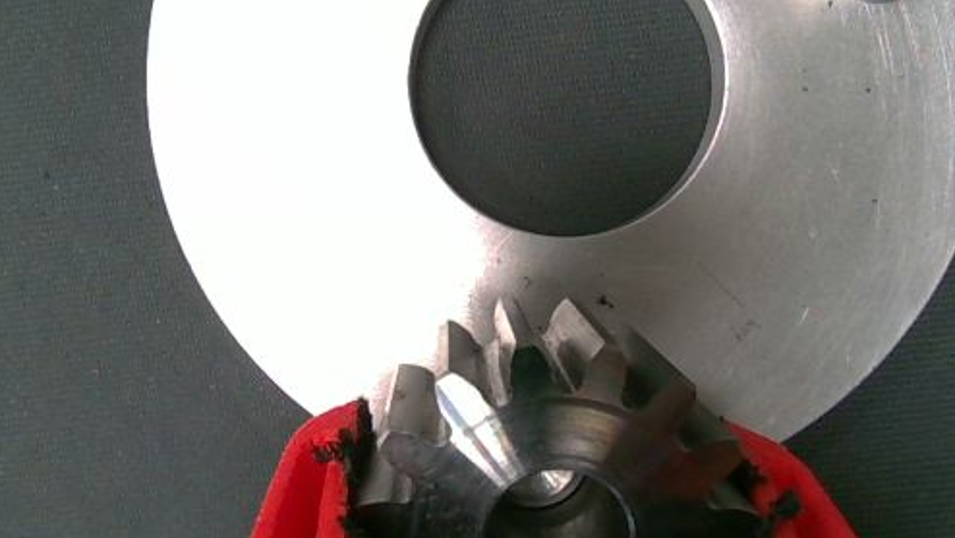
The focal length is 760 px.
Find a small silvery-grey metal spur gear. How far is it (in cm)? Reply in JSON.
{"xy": [549, 498], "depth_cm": 8.3}
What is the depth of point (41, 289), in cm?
12.8
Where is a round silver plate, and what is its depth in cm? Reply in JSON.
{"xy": [803, 244], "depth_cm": 11.7}
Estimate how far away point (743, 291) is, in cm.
11.8
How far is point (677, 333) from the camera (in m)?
0.118
